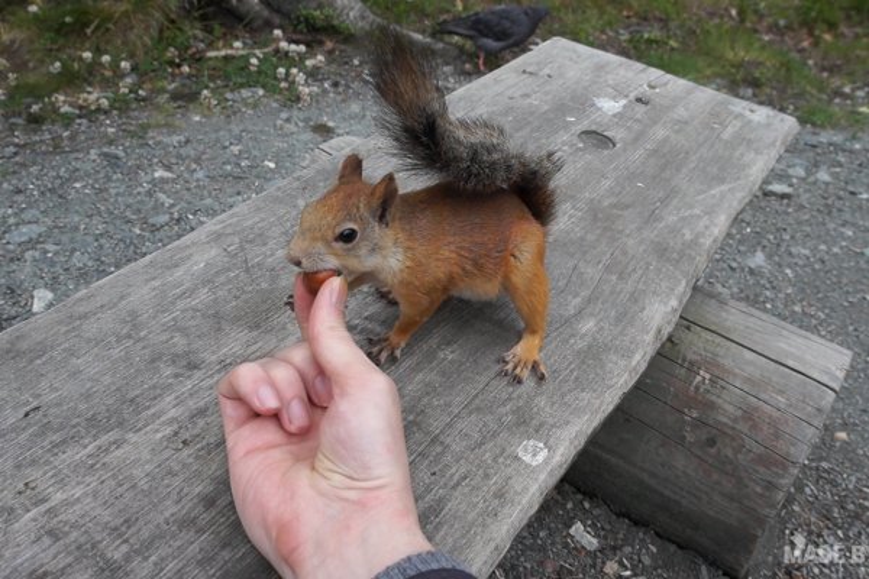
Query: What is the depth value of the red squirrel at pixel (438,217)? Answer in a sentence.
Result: The camera is 0.756 m from the red squirrel at pixel (438,217).
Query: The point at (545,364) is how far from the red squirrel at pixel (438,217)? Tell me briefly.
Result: roughly 0.115 m
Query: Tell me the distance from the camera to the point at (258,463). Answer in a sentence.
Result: The depth is 0.621 m.
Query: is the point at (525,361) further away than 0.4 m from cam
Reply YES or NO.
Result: YES.
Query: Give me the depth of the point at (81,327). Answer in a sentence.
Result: Its depth is about 0.714 m.
